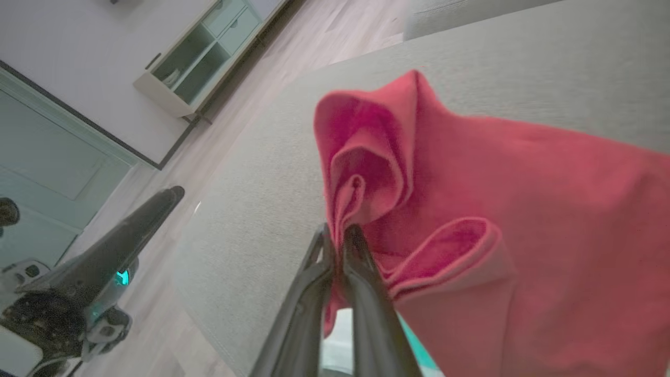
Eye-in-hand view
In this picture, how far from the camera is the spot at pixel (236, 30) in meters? 2.02
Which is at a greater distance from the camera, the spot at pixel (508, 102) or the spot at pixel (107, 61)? spot at pixel (107, 61)
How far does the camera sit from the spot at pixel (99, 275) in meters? 0.15
